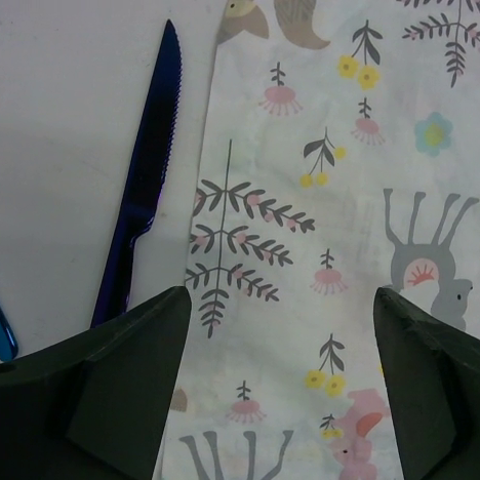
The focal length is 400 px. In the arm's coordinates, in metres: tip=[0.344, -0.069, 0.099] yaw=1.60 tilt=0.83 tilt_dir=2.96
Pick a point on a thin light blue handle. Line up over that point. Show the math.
Thin light blue handle: at (3, 343)
Where the gripper would land: (251, 266)
Offset right in the picture: about -0.138 m
Offset up in the picture: about -0.039 m
Picture right, in the arm's axes = (cos(yaw), sin(yaw)) = (cos(1.60), sin(1.60)) = (-0.029, 1.000)
Picture up, in the arm's axes = (-sin(yaw), cos(yaw)) = (-1.000, -0.029)
Move = offset right * picture right + offset up * picture up = -0.138 * (-0.029, 1.000) + (-0.039) * (-1.000, -0.029) = (0.043, -0.137) m
Goal = tip + move = (0.344, -0.069) + (0.043, -0.137) = (0.387, -0.206) m
Distance to move = sqrt(0.043^2 + (-0.137)^2) = 0.144 m
Lined up to begin with (within 0.02 m)? 0.144 >= 0.02, so no
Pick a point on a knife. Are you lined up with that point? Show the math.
Knife: at (150, 159)
Where the gripper would land: (251, 266)
Offset right in the picture: about -0.056 m
Offset up in the picture: about 0.063 m
Picture right, in the arm's axes = (cos(yaw), sin(yaw)) = (cos(1.60), sin(1.60)) = (-0.029, 1.000)
Picture up, in the arm's axes = (-sin(yaw), cos(yaw)) = (-1.000, -0.029)
Move = offset right * picture right + offset up * picture up = -0.056 * (-0.029, 1.000) + 0.063 * (-1.000, -0.029) = (-0.061, -0.058) m
Goal = tip + move = (0.344, -0.069) + (-0.061, -0.058) = (0.283, -0.127) m
Distance to move = sqrt((-0.061)^2 + (-0.058)^2) = 0.084 m
Lined up (within 0.02 m)? 0.084 >= 0.02, so no
